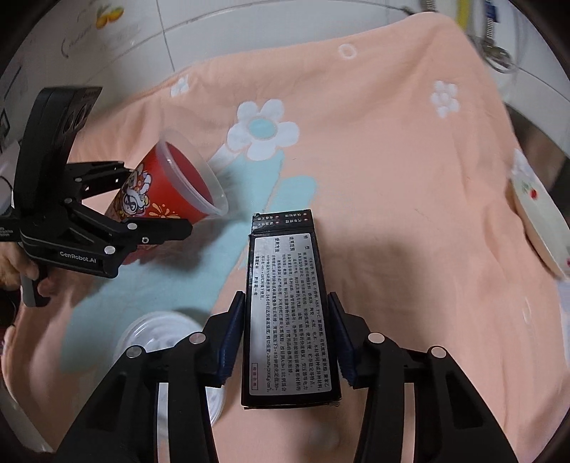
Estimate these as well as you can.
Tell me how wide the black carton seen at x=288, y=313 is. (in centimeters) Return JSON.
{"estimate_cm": 4.1}

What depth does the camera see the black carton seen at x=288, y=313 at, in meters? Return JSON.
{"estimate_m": 0.102}

